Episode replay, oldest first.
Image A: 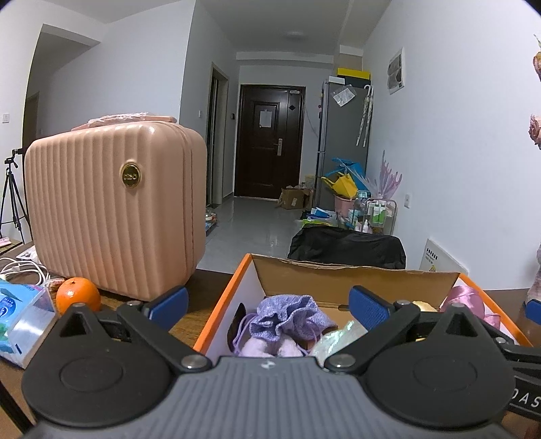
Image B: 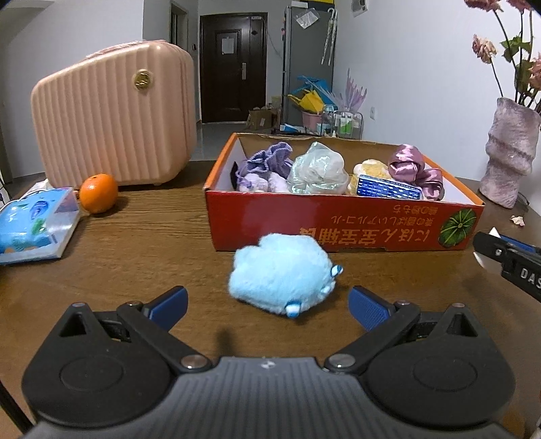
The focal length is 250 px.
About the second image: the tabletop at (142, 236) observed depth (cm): 28
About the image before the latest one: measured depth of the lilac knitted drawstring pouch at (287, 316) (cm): 20
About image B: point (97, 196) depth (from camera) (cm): 30
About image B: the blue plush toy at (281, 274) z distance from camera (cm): 19
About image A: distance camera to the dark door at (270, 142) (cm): 438
